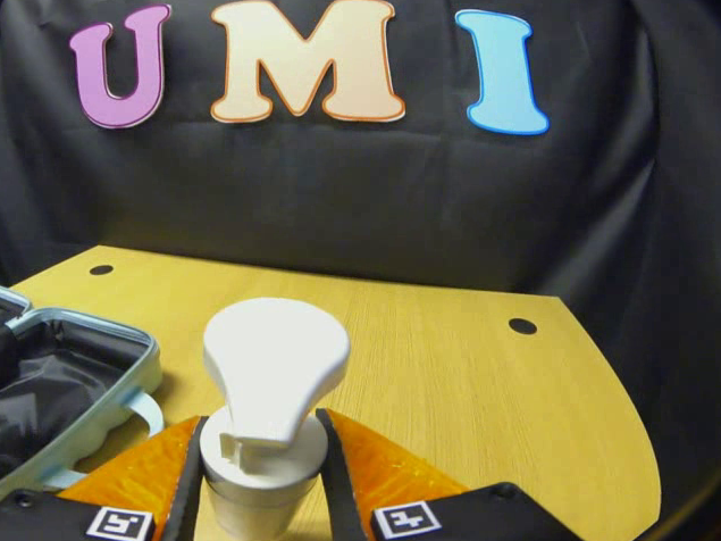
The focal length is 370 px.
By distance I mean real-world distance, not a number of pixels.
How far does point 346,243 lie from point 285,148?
256 millimetres

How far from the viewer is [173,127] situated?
2.110 feet

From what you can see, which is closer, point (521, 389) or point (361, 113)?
point (521, 389)

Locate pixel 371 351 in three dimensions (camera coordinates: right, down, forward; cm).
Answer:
(2.1, 13.9, 54.2)

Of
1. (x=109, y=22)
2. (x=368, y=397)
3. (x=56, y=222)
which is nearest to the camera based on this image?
(x=368, y=397)

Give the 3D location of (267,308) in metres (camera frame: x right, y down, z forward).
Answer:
(-0.028, 0.013, 0.108)

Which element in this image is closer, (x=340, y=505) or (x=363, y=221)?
(x=340, y=505)

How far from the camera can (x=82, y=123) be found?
2.023 feet

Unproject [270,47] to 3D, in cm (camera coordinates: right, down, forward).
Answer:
(-14.8, -51.5, 59.2)

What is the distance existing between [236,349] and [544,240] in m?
0.801

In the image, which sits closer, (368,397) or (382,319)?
(368,397)

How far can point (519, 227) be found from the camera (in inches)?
29.04

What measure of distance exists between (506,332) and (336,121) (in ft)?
1.810

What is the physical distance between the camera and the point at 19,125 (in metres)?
0.592

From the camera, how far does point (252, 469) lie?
0.325 ft

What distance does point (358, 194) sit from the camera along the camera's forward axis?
0.719 m

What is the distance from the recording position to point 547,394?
455 millimetres

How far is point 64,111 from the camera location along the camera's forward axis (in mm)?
597

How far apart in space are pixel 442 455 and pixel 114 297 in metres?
0.635

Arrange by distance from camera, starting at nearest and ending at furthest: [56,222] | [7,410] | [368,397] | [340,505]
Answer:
[340,505] < [7,410] < [368,397] < [56,222]

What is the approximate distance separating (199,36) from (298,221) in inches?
20.44

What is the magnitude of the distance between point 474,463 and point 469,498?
1.093 ft

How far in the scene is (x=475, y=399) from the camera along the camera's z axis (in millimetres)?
448
